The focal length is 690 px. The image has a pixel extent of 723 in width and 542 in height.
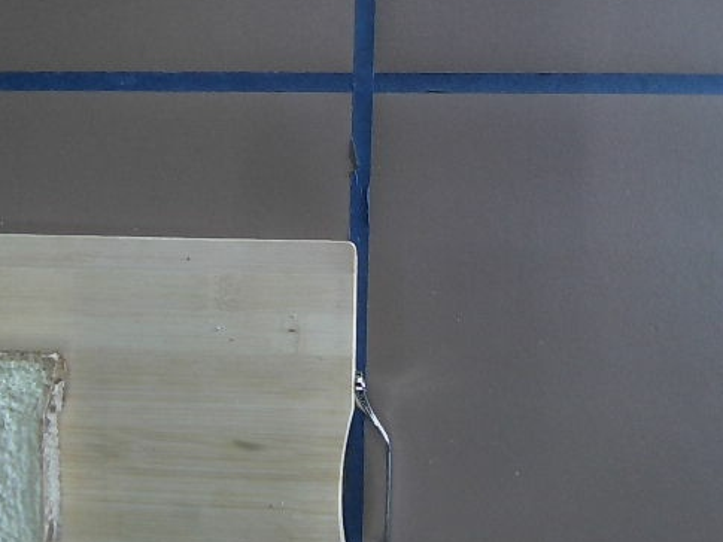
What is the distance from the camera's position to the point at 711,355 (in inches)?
13.42

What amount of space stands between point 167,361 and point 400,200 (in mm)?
139

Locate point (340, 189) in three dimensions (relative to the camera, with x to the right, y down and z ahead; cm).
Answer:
(-1.1, -4.1, 34.7)

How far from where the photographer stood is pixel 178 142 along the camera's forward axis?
13.76 inches

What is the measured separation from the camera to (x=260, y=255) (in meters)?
0.334

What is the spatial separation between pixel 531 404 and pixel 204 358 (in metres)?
0.162

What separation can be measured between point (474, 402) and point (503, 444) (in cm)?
2.5

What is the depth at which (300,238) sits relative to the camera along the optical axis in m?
0.347

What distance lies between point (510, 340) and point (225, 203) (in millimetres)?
158

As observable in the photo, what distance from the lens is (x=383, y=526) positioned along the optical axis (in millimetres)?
343

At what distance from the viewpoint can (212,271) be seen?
33.5cm

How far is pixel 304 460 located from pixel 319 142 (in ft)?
0.517

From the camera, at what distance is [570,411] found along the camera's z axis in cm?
34.2

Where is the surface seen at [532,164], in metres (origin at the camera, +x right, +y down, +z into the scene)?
(0.085, -0.053, 0.344)

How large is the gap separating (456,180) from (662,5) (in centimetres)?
13.4

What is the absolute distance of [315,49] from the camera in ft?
1.143

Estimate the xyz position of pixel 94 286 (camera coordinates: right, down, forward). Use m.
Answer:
(-0.131, 0.008, 0.336)

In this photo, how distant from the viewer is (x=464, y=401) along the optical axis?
1.126ft
